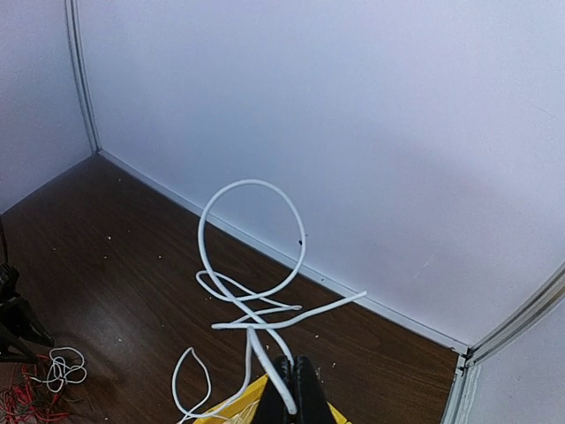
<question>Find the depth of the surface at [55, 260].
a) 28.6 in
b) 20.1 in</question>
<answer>b</answer>
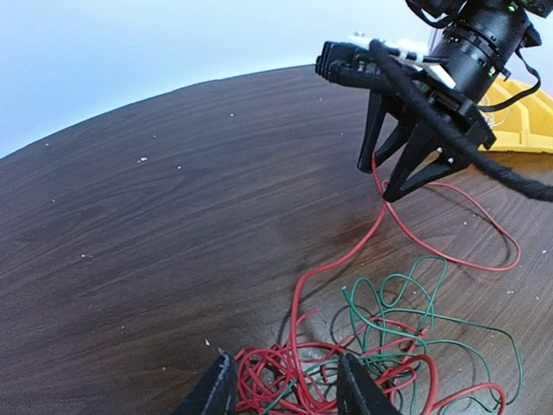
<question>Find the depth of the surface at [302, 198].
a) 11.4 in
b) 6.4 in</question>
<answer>a</answer>
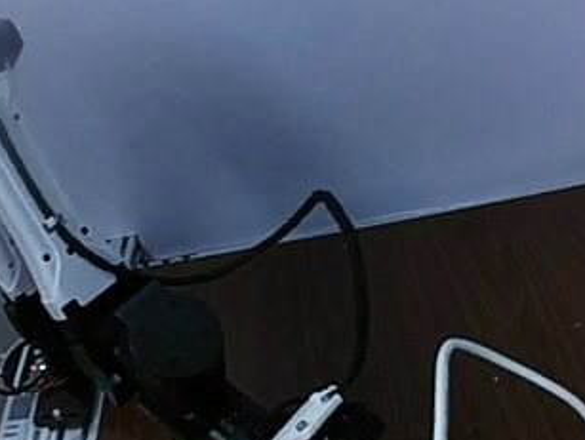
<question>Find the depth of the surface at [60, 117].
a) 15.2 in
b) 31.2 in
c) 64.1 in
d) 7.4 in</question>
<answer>b</answer>
